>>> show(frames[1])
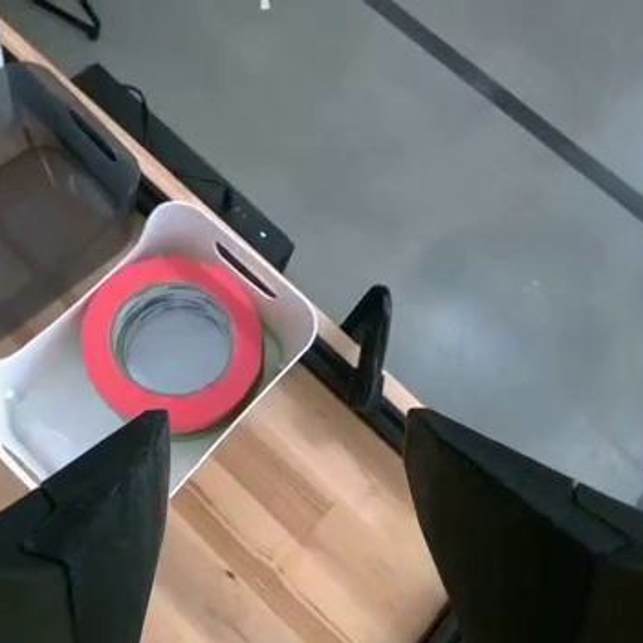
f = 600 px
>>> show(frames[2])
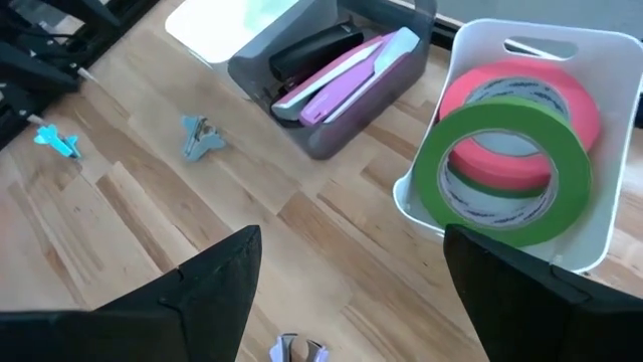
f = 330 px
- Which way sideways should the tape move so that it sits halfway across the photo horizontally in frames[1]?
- right
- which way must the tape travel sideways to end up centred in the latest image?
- left
